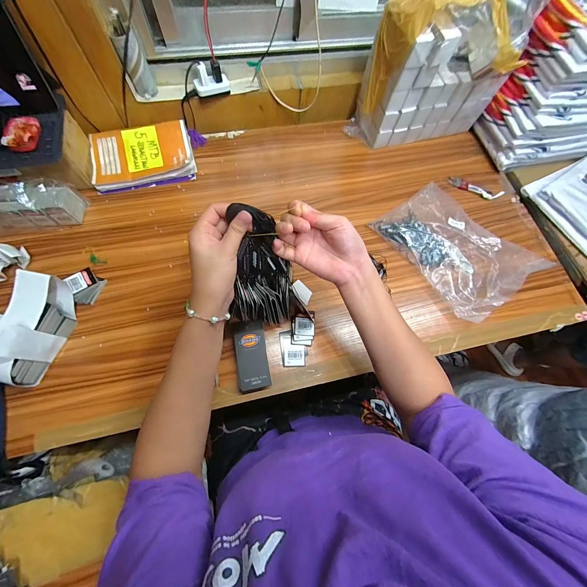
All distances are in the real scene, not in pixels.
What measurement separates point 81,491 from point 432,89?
0.938 m

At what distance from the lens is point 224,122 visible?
635 millimetres

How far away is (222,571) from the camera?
18.9 cm

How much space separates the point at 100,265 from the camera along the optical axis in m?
0.492

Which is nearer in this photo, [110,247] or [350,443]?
[350,443]

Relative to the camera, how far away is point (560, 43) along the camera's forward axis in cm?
48.4

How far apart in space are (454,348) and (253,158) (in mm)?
583

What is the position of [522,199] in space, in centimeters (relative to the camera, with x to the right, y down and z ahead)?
(53.3, -21.9, 60.9)

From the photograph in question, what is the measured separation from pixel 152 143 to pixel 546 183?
2.882 ft

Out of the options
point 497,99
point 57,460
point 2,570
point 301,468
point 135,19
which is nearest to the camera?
point 301,468

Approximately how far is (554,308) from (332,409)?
1.610 ft

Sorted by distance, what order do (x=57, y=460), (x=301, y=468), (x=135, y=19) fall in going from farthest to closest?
1. (x=135, y=19)
2. (x=57, y=460)
3. (x=301, y=468)

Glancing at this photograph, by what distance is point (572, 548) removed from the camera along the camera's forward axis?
0.540 feet

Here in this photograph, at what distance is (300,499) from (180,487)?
4.84 inches

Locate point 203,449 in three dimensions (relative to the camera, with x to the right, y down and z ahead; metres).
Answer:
(-0.110, 0.190, 0.320)

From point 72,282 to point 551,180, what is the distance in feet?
3.239

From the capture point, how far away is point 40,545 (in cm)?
34.6

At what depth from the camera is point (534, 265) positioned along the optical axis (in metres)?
0.488

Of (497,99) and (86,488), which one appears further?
(497,99)

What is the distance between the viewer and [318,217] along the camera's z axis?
30.1 centimetres

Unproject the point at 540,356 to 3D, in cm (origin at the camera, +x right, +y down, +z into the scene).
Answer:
(125.6, 32.1, 133.3)

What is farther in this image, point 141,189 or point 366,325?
point 141,189

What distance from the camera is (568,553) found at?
163 mm
